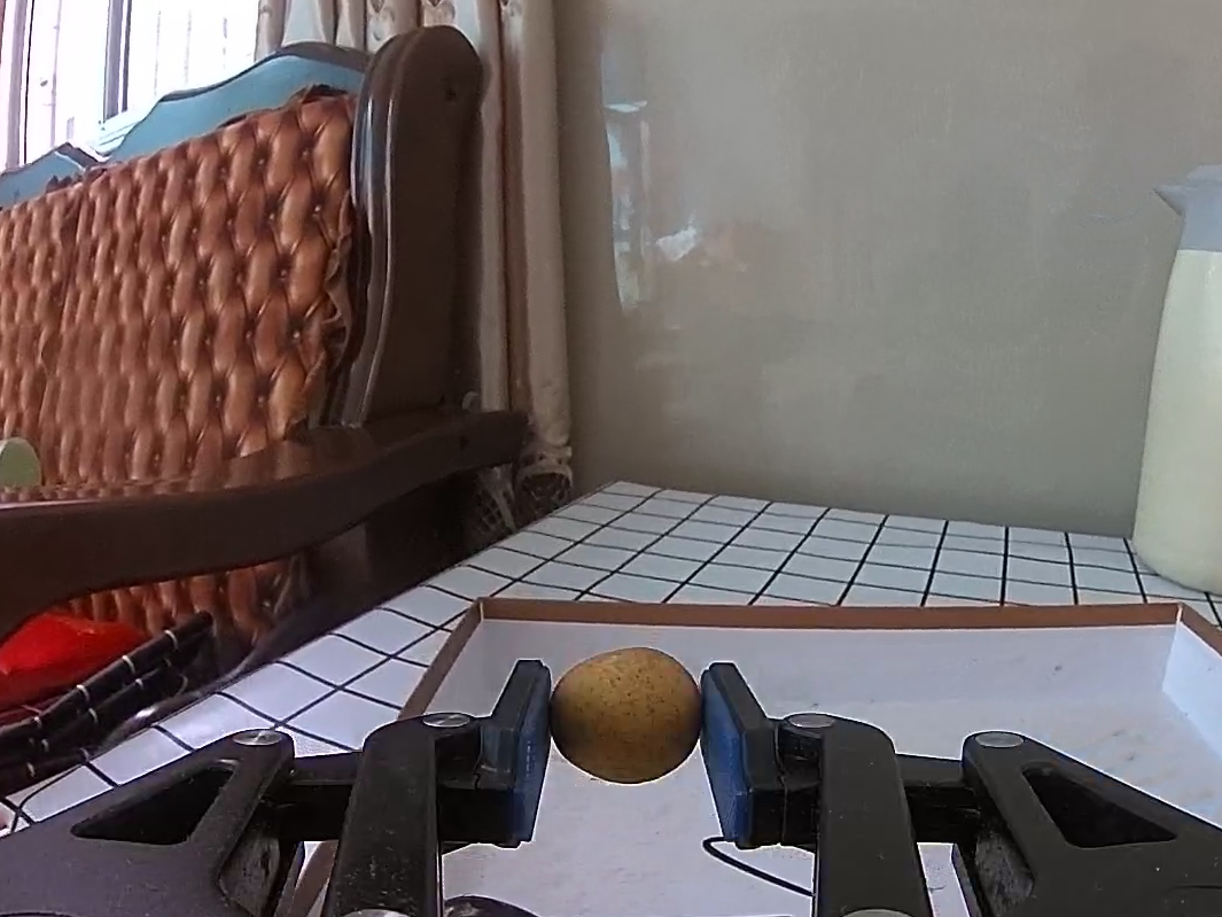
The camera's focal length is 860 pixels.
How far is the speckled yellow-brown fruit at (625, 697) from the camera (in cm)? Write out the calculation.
Physical size ≈ 2.3 cm
Edges: (625, 649), (625, 783)
Apparent size = 783 - 649 = 134 px
Depth = focal length × physical size / apparent size = 860 × 2.3 / 134 = 14.8 cm
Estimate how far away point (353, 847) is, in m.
0.072
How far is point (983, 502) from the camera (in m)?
0.642
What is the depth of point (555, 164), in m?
0.720
